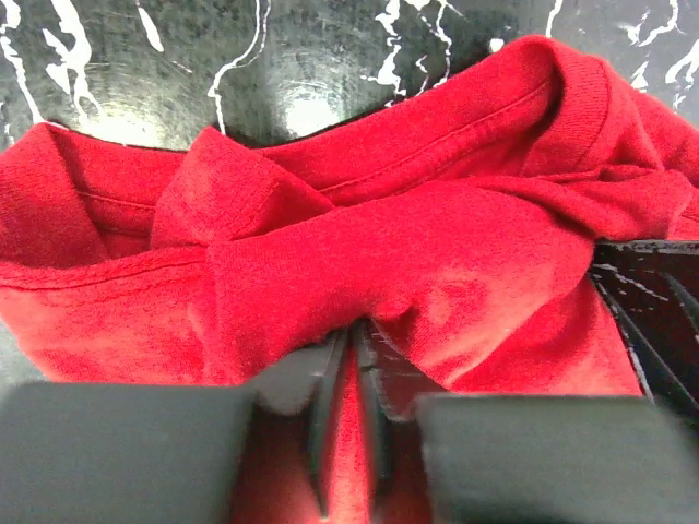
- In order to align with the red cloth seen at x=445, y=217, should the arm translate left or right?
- It's right for the red cloth seen at x=445, y=217.
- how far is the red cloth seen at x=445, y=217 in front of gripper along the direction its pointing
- Approx. 0.8 centimetres.
